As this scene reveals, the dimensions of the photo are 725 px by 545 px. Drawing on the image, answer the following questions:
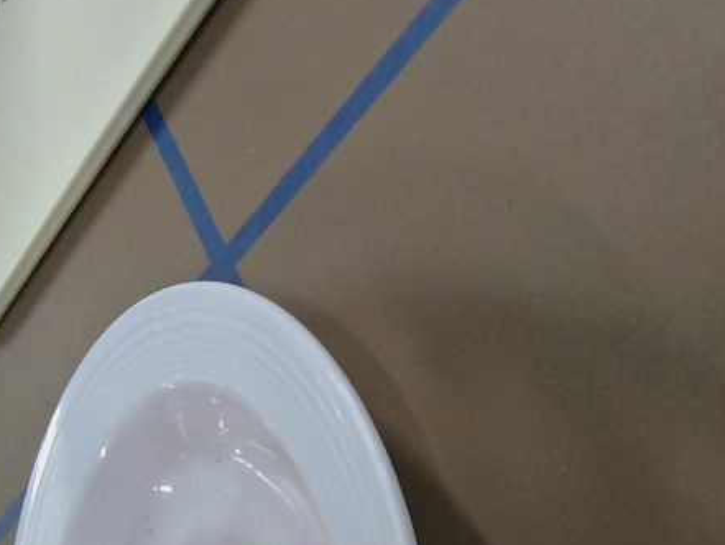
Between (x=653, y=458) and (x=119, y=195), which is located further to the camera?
(x=119, y=195)

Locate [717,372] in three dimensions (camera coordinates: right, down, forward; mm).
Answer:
(78, 22, 167)

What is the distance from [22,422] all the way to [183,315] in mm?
182

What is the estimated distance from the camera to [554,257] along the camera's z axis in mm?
196

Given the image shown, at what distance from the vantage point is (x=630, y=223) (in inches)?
7.28

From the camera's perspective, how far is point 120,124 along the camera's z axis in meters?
0.328

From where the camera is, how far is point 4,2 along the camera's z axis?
45.2 centimetres

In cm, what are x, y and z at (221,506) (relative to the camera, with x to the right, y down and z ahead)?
(-4.4, 7.2, 23.3)

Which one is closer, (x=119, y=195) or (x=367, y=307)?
(x=367, y=307)

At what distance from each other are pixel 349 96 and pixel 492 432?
0.395ft

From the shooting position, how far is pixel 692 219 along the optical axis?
0.176m

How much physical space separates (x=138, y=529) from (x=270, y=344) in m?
0.101

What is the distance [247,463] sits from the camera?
227 mm

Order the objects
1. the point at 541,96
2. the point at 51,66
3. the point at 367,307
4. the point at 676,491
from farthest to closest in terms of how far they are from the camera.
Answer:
the point at 51,66 → the point at 367,307 → the point at 541,96 → the point at 676,491

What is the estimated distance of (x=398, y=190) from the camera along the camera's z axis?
233 mm

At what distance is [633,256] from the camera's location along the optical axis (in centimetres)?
18.3

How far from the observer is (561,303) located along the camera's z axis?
7.60 inches

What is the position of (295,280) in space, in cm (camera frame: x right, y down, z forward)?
(-2.3, 0.3, 25.6)

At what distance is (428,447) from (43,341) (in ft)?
0.744

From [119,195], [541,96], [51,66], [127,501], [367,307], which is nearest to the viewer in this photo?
[541,96]

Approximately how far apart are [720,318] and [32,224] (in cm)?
32.7

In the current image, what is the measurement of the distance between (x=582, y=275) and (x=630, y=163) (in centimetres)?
3.0
